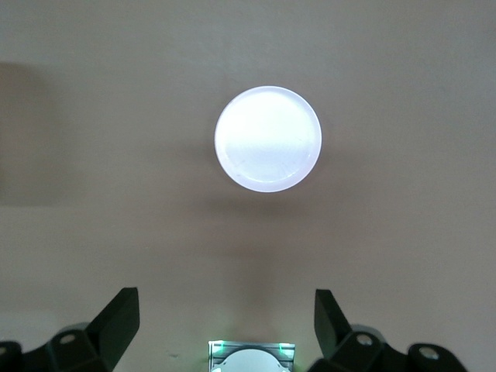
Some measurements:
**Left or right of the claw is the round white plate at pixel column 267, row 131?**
right

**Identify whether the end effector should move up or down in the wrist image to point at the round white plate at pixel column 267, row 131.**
up

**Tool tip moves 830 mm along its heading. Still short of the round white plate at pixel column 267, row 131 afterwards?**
no

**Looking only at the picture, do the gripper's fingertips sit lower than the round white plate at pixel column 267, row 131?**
yes

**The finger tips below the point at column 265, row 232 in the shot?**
yes

